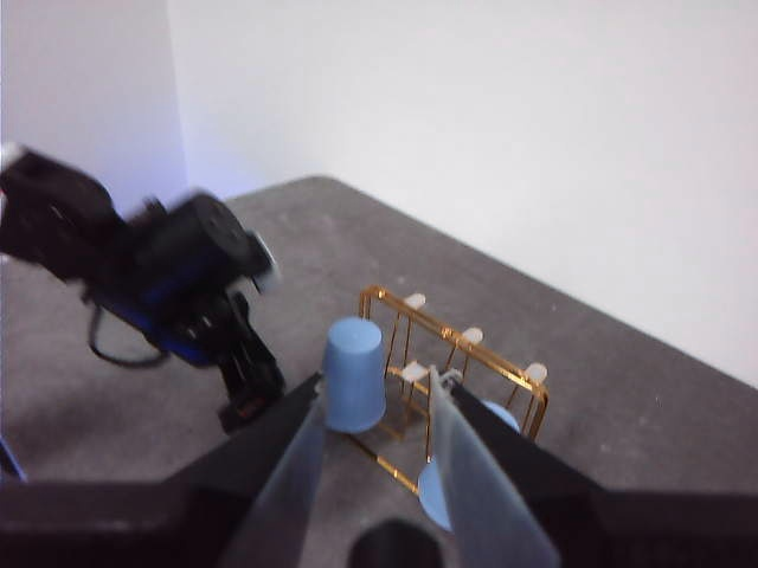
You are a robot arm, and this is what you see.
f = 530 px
the rack at (390, 295) fingertip range (centimetres) = 44.8
